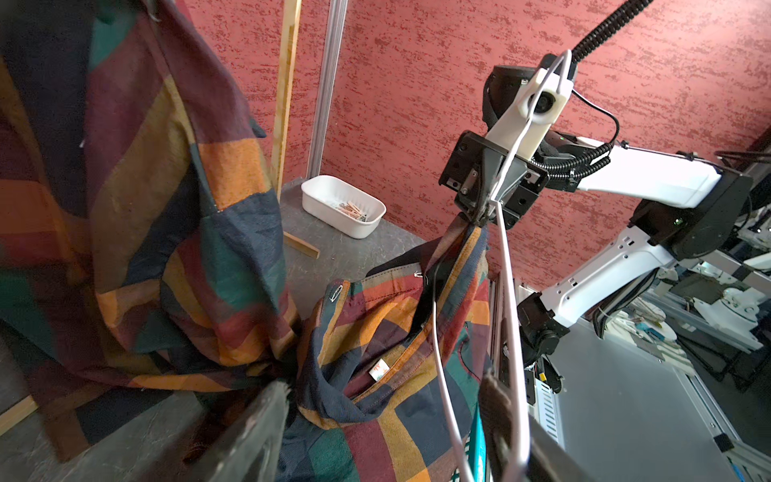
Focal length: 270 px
- what's the side-to-side gap from the fingers to the plaid case at pixel x=370, y=320
Measure in centimeters.
= left by 1.1
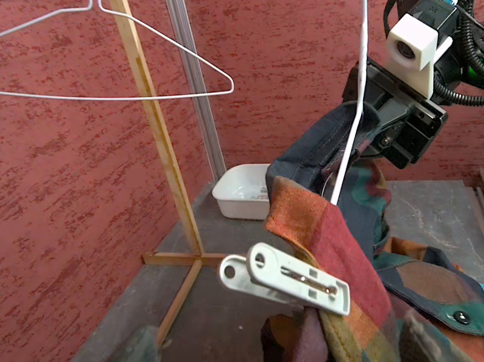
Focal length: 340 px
- what's the side-to-side gap from the fingers to the whitish clothespin at pixel x=270, y=276
Measure in centimeters.
= left by 0.3
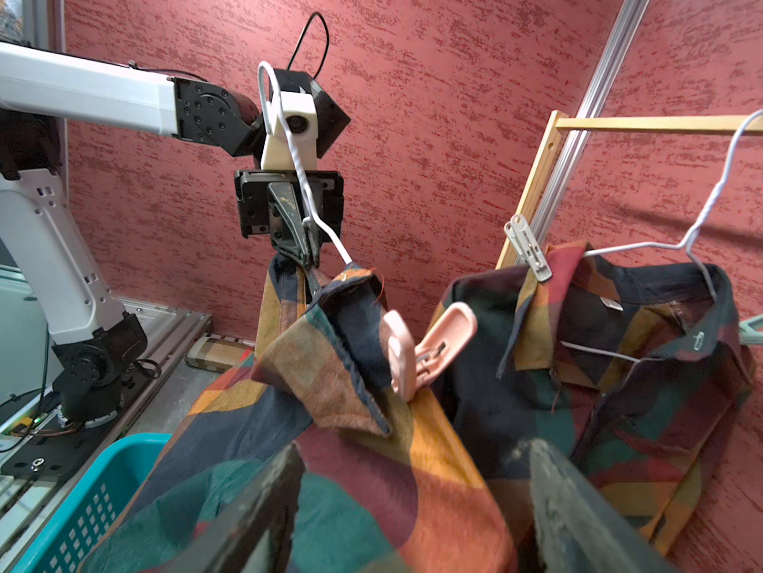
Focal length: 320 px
- what's the side-to-side gap from the fingers to the teal basket at pixel x=115, y=476
Measure in centimeters.
= left by 32.6
